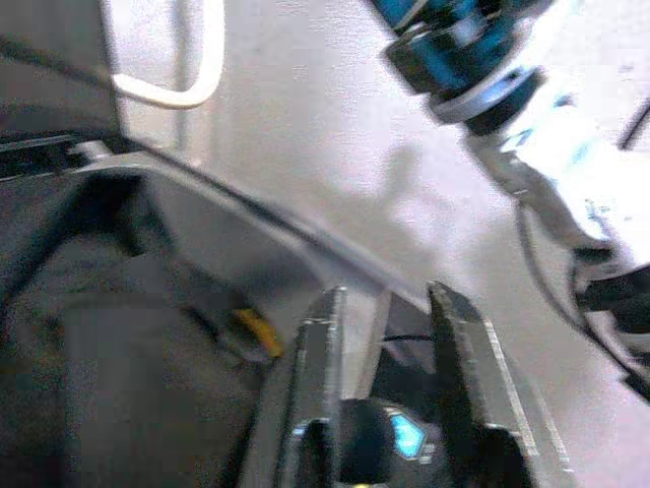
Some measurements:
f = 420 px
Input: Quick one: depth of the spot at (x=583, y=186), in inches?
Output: 8.6in.
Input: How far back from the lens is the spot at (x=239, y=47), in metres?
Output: Roughly 0.661m from the viewpoint.
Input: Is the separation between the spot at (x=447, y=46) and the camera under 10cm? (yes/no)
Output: No
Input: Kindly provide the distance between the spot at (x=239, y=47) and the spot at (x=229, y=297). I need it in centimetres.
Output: Roughly 49.8cm.
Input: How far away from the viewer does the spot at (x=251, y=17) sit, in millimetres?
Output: 635mm.
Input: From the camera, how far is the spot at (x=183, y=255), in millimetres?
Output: The depth is 321mm.
